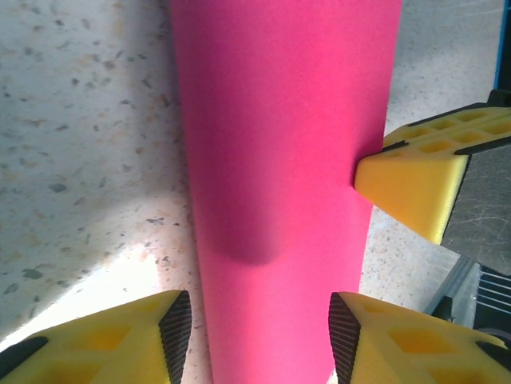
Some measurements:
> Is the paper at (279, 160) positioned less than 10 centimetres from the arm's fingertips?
yes
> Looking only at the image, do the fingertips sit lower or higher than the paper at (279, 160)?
lower
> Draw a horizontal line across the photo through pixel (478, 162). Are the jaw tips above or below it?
below
